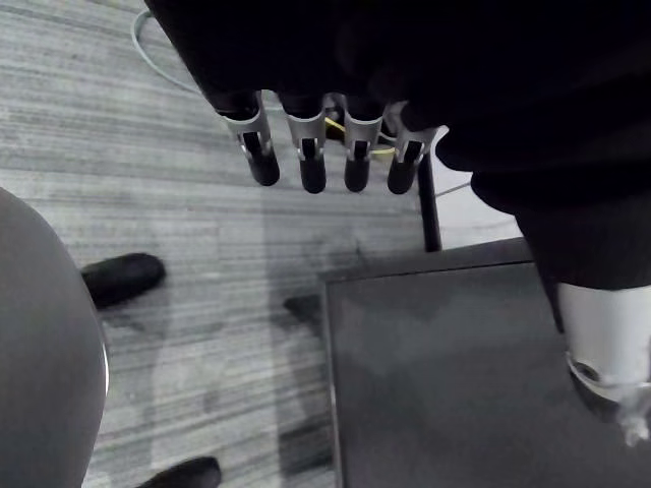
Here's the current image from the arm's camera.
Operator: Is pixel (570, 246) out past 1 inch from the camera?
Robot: Yes
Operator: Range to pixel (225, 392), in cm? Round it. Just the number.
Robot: 59
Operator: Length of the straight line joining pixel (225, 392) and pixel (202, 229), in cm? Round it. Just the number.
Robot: 32
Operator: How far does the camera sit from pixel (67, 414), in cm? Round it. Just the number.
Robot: 18
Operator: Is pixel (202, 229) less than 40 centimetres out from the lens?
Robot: No
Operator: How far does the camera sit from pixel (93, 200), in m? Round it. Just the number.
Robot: 0.54
